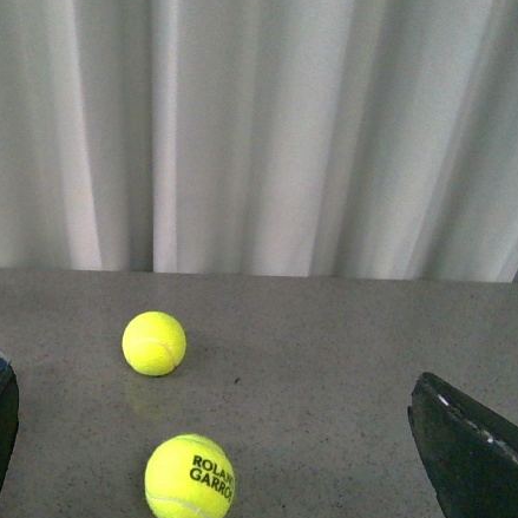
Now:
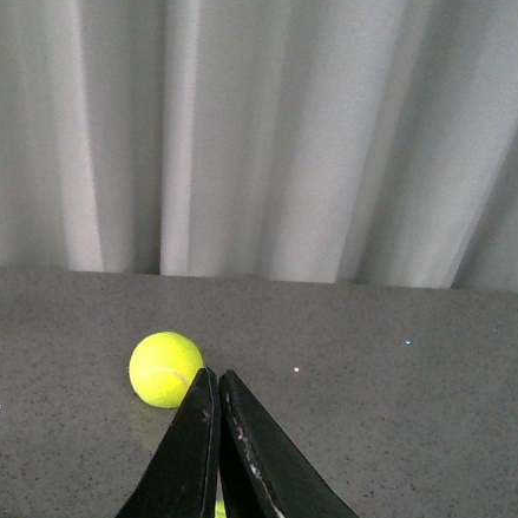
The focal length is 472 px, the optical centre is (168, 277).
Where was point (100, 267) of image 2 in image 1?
[100, 266]
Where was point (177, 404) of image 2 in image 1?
[163, 371]
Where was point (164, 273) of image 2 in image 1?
[156, 270]
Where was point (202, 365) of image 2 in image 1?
[185, 340]
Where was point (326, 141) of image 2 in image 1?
[292, 149]
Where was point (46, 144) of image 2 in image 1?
[51, 158]
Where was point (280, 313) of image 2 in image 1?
[258, 301]
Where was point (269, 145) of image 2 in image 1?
[244, 155]
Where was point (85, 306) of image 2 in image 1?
[86, 298]
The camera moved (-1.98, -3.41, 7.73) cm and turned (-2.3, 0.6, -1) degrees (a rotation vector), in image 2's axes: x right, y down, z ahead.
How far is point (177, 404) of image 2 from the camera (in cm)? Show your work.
Same point in image 1: (163, 371)
Lens distortion: small
With the camera's turn undone = (163, 371) rotated by (2.3, -0.6, 1) degrees = (157, 351)
Shift in y = 351 − 404 = -53 px
Pixels from centre = 351 − 277 = 74 px
Depth = (focal length × move down − pixels from centre × move ahead) ÷ shift = (472 × (-3.41) − 74 × 7.73) ÷ (-53) = (-1609.52 − 572.02) ÷ (-53) = -2181.54 ÷ (-53) = 41.2 cm
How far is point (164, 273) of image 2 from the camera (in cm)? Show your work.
Same point in image 1: (156, 270)
Lens distortion: small
With the camera's turn undone = (156, 270) rotated by (2.3, -0.6, 1) degrees = (151, 251)
Shift in y = 251 − 273 = -22 px
Pixels from centre = 251 − 277 = -26 px
Depth = (focal length × move down − pixels from centre × move ahead) ÷ shift = (472 × (-3.41) − (-26) × 7.73) ÷ (-22) = (-1609.52 − (-200.98)) ÷ (-22) = -1408.54 ÷ (-22) = 64.0 cm
